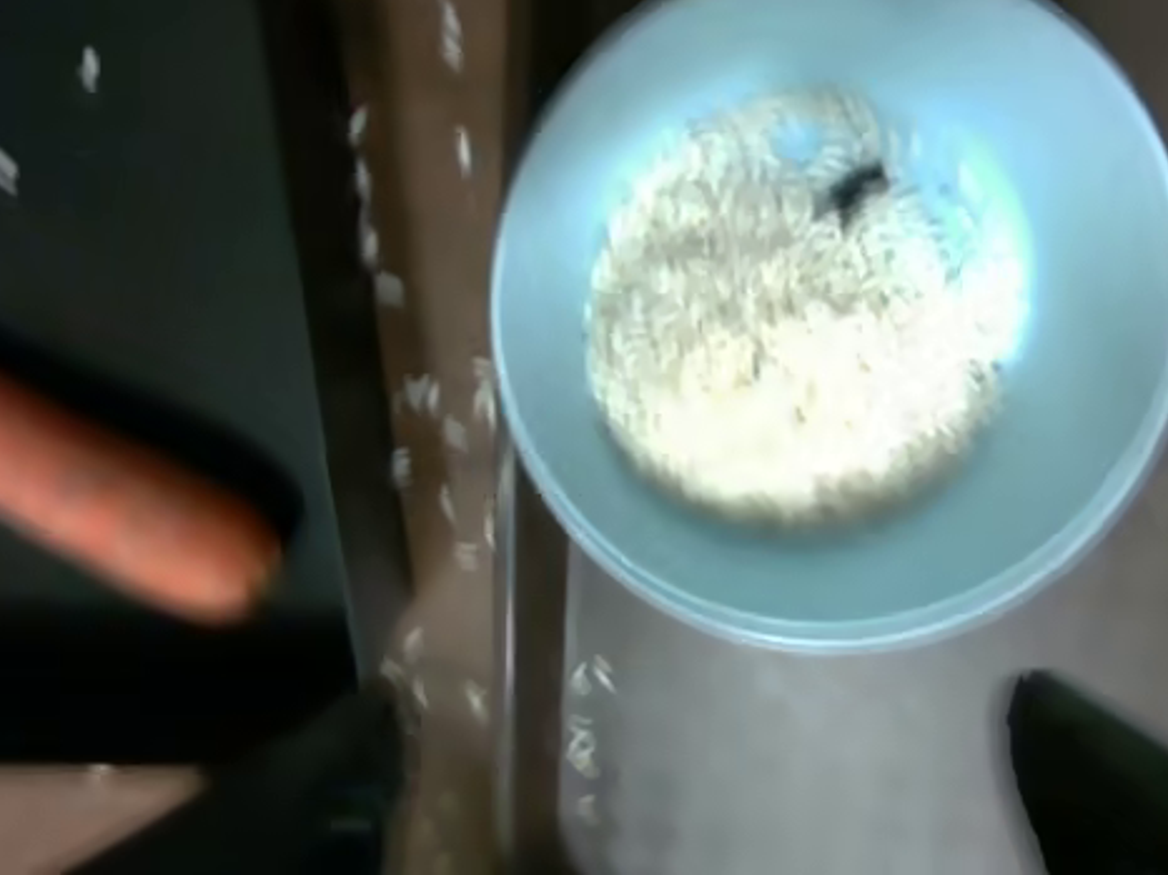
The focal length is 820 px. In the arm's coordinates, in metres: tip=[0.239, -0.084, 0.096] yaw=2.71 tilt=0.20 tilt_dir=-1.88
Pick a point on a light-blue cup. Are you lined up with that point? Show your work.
Light-blue cup: pixel (978, 68)
Spot straight below the gripper: (714, 476)
Error right in the image ≈ 0.048 m
Error up in the image ≈ 0.083 m
Image right, in the arm's axes = (cos(yaw), sin(yaw)) = (cos(2.71), sin(2.71)) = (-0.908, 0.418)
Image up, in the arm's axes = (-sin(yaw), cos(yaw)) = (-0.418, -0.908)
Move = error right · image right + error up · image up = 0.048 · (-0.908, 0.418) + 0.083 · (-0.418, -0.908) = (-0.078, -0.055) m
New position = tip + move = (0.239, -0.084) + (-0.078, -0.055) = (0.161, -0.139) m
Distance to move = √((-0.078)² + (-0.055)²) = 0.095 m
Lined up (within 0.02 m)? 0.095 ≥ 0.02, so no
